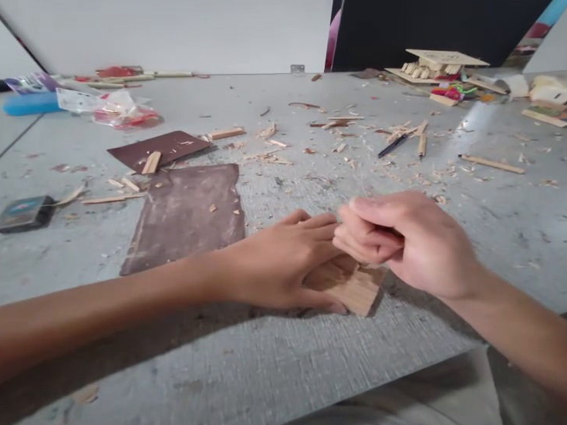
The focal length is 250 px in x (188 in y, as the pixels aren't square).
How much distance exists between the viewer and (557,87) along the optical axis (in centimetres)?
61.4

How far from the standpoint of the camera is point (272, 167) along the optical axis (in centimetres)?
42.5

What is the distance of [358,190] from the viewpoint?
381 millimetres

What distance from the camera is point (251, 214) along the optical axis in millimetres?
350

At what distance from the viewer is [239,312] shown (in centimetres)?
26.3

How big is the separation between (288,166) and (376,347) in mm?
335

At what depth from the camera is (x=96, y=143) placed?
1.597 ft

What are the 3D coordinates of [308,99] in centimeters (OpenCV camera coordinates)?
(6.9, -41.0, 63.4)

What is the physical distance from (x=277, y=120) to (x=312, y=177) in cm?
25.4

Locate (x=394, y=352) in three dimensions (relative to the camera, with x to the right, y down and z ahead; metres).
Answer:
(0.101, 0.165, 0.235)

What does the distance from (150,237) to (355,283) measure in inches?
9.83

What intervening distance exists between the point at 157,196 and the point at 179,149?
144 mm

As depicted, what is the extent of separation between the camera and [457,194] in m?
0.373

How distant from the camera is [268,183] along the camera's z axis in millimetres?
396

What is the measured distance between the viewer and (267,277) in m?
0.218

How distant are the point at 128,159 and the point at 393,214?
18.27 inches

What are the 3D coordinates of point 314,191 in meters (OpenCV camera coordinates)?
(0.049, -0.045, 0.382)

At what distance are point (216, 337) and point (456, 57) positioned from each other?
1.169 metres
